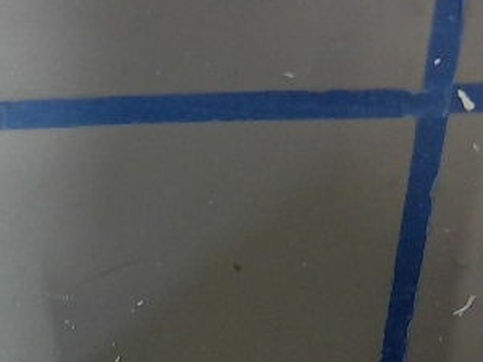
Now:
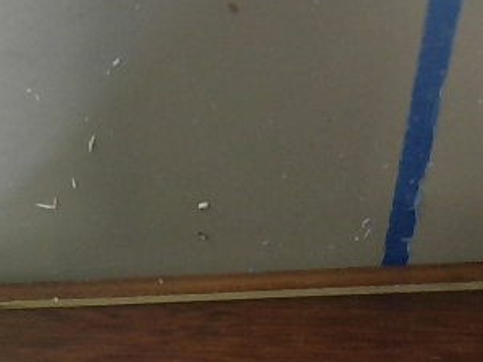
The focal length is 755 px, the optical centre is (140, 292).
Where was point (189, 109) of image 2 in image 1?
[199, 339]
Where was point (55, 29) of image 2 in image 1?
[90, 279]
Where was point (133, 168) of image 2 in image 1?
out of view
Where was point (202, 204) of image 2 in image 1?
out of view
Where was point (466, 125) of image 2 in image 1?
[429, 356]
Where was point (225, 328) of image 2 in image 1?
out of view
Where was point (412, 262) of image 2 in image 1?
out of view
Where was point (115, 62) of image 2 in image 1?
[138, 303]
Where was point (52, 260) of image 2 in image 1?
out of view
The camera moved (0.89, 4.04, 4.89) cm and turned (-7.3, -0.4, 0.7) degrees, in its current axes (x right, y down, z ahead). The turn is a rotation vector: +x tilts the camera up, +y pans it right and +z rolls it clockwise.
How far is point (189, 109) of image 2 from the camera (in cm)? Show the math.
Same point in image 1: (199, 339)
Lens distortion: small
Corrected for the turn = (199, 339) rotated by (7.3, 0.4, -0.7) degrees = (204, 242)
Parallax in y = 242 − 109 = 133 px
Pixels from centre = 242 − 292 = -50 px
Depth = (focal length × move down − pixels from centre × move ahead) / parallax = (755 × 4.04 − (-50) × 4.89) / 133 = (3050.2 − (-244.5)) / 133 = 3294.7 / 133 = 24.8 cm
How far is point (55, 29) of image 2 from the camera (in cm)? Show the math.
Same point in image 1: (90, 279)
Lens distortion: small
Corrected for the turn = (90, 279) rotated by (7.3, 0.4, -0.7) degrees = (94, 183)
Parallax in y = 183 − 29 = 154 px
Pixels from centre = 183 − 292 = -109 px
Depth = (focal length × move down − pixels from centre × move ahead) / parallax = (755 × 4.04 − (-109) × 4.89) / 154 = (3050.2 − (-533.01)) / 154 = 3583.21 / 154 = 23.3 cm
